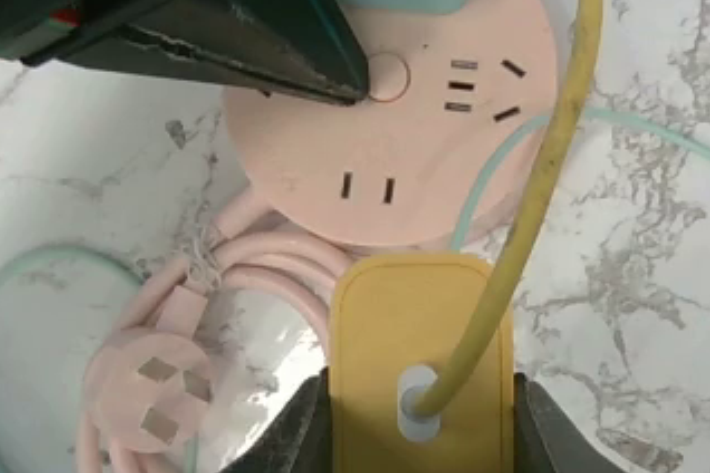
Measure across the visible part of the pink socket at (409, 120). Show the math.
Real size ≈ 9.6 cm
Endpoints: (275, 207), (550, 29)
Apparent size = √((550 - 275)² + (207 - 29)²) = 328 px
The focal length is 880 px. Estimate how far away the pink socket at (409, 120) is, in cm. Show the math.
Depth = focal length · real size / apparent size = 880 · 9.6 / 328 = 25.8 cm
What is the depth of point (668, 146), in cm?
27.4
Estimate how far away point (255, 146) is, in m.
0.26
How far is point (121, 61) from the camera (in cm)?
20.9
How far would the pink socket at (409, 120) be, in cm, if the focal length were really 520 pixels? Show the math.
Depth = focal length · real size / apparent size = 520 · 9.6 / 328 = 15.2 cm
